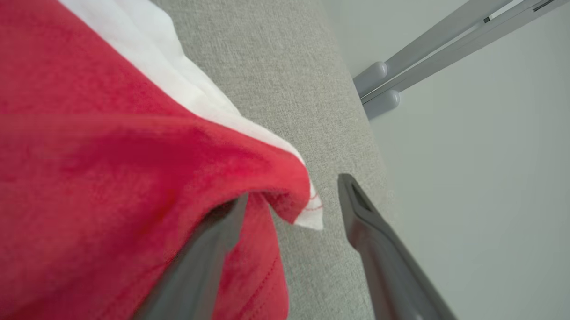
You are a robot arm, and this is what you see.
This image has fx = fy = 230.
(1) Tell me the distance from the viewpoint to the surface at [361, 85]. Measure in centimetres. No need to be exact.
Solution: around 53 centimetres
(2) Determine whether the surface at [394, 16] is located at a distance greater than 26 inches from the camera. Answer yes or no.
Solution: no
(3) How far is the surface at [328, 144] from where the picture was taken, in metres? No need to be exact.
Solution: around 0.17 metres
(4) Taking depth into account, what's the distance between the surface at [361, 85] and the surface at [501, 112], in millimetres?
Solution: around 258 millimetres
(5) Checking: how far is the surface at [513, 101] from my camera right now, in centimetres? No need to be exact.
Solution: around 34 centimetres
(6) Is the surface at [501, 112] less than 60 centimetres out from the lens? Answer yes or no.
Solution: yes
